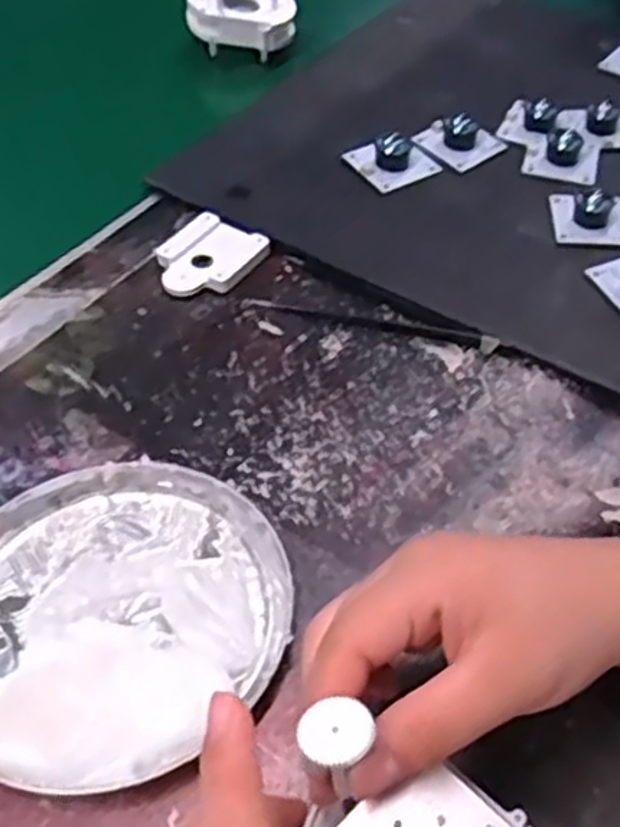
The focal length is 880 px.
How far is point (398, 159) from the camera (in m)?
0.51
